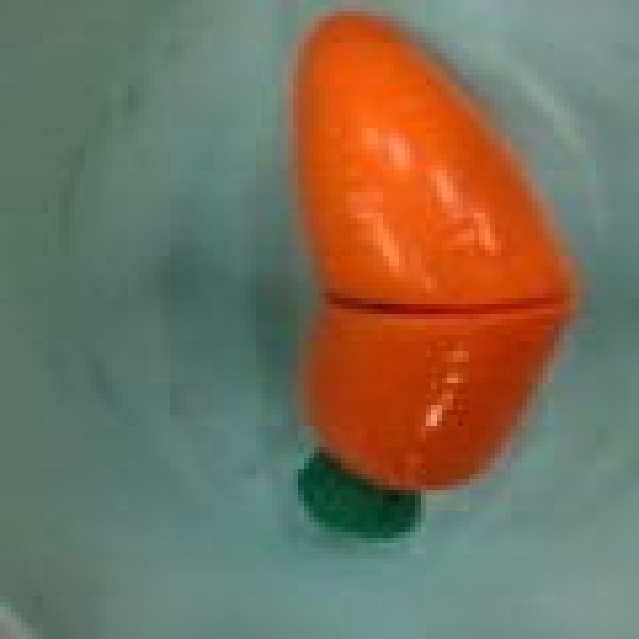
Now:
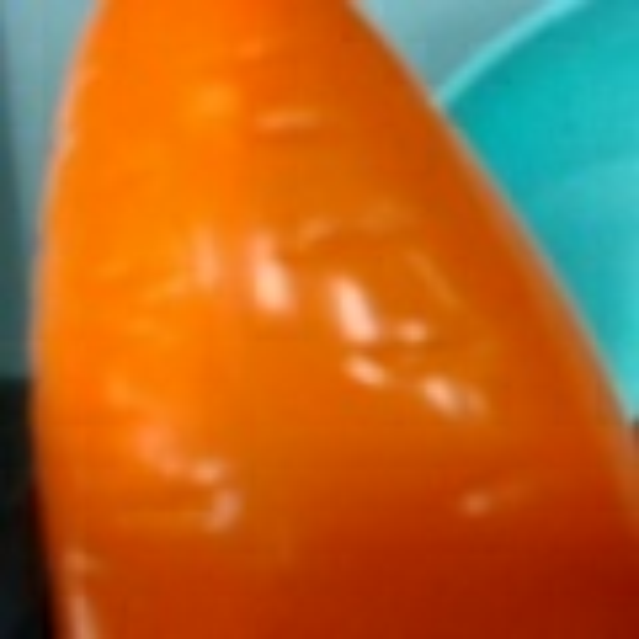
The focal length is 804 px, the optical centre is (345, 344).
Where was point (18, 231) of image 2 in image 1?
out of view
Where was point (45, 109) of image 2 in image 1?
out of view
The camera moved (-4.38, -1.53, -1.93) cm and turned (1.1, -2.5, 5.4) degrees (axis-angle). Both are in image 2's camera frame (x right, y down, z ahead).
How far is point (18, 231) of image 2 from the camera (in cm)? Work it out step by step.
In image 1: out of view, so can't triangulate
Depth by eye ≈ 23.1 cm
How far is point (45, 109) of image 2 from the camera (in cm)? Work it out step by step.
In image 1: out of view, so can't triangulate
Depth by eye ≈ 23.3 cm
